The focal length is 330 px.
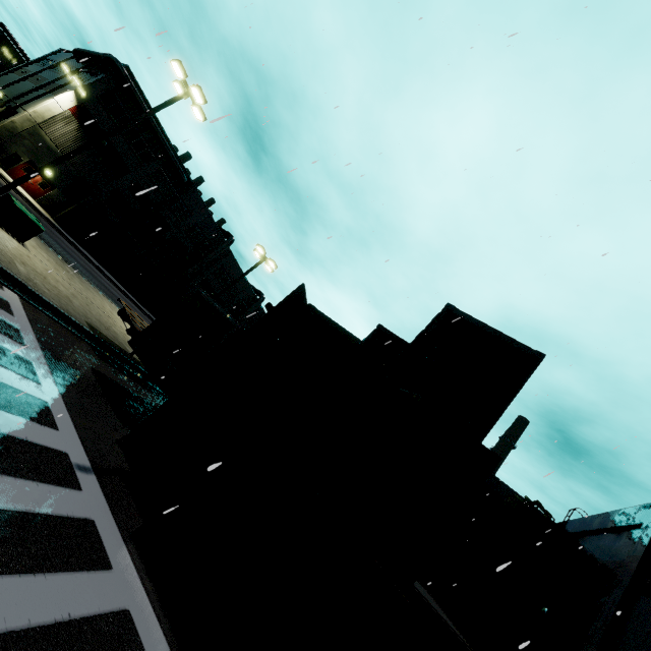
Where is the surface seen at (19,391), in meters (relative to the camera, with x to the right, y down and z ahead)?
(-5.51, 1.18, 5.87)

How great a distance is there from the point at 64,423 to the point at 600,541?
21.1 meters

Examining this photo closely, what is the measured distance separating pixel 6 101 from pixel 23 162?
8.76 metres

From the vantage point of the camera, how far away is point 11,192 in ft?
82.4

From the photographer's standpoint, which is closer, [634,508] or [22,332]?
[22,332]

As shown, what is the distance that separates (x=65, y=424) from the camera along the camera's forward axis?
628 centimetres

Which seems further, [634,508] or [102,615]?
[634,508]

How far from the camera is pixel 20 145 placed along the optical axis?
96.8ft

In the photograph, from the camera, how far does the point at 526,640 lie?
14.9m

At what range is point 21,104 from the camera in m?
27.7

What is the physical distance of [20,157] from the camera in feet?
97.4

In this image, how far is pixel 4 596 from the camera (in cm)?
309

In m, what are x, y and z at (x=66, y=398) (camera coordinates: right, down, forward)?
(-5.70, 1.60, 7.17)

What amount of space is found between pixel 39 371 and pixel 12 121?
116ft

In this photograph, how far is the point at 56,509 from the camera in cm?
446

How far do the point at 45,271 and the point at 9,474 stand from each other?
40.6 feet

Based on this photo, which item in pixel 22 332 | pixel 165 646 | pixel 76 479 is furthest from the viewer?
pixel 22 332

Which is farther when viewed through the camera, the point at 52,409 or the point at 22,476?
the point at 52,409

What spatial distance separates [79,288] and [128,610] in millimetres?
16857

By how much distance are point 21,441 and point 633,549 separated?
60.4 feet

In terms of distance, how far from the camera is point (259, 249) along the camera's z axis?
23078 millimetres

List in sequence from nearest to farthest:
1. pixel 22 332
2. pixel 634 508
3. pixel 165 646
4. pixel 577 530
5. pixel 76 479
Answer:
pixel 165 646 → pixel 76 479 → pixel 22 332 → pixel 634 508 → pixel 577 530

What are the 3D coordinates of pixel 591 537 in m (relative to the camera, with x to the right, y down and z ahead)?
(12.94, 10.32, 15.84)
